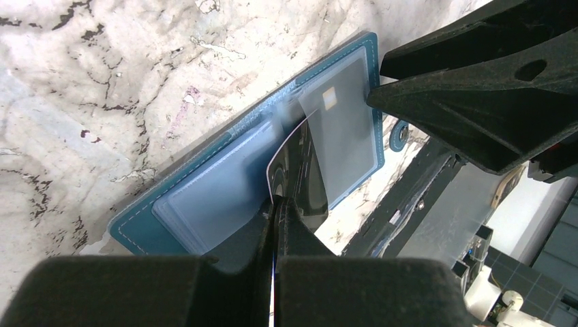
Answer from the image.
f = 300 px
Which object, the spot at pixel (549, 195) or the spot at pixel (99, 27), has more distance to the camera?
spot at pixel (549, 195)
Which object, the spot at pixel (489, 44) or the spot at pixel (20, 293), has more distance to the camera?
spot at pixel (489, 44)
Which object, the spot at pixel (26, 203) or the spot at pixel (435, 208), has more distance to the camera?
spot at pixel (435, 208)
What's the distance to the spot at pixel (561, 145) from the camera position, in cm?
13.5
